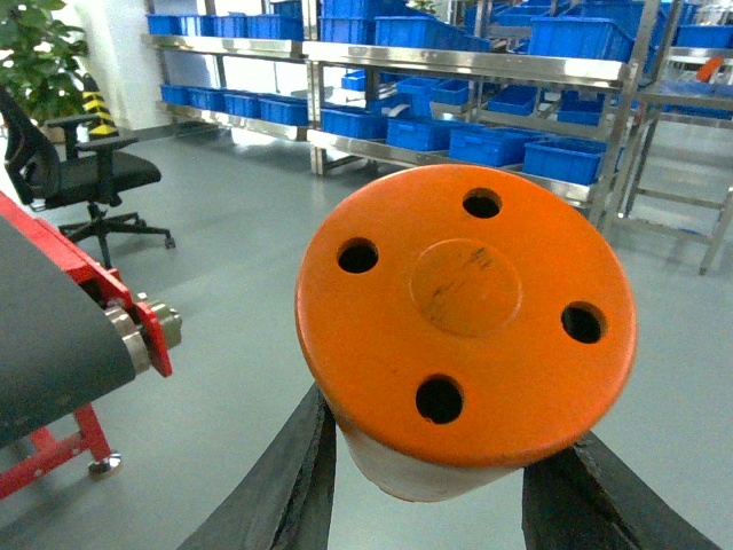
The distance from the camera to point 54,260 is 24 inches.
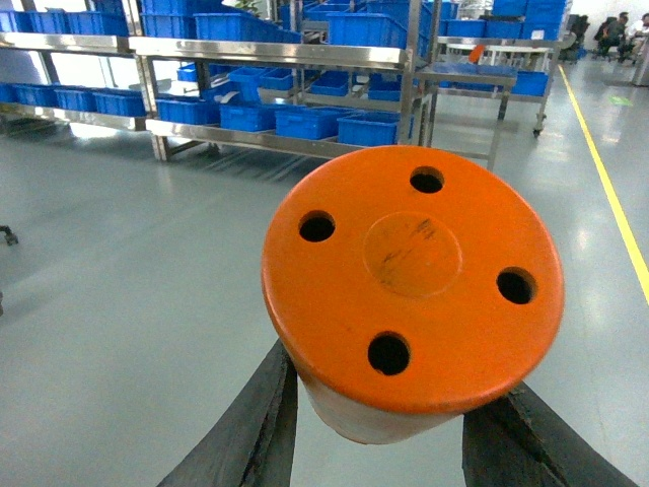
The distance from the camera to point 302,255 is 3 inches.
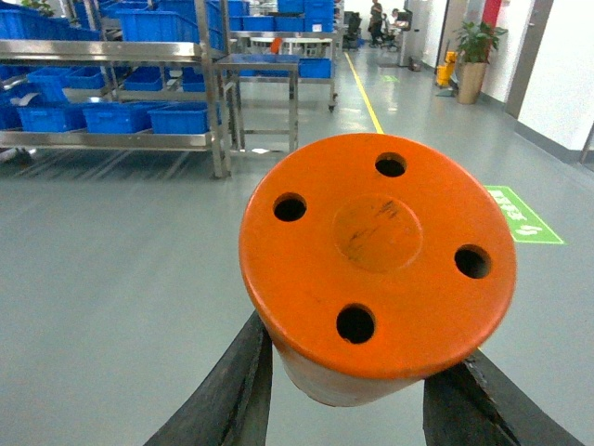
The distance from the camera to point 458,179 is 3 inches.
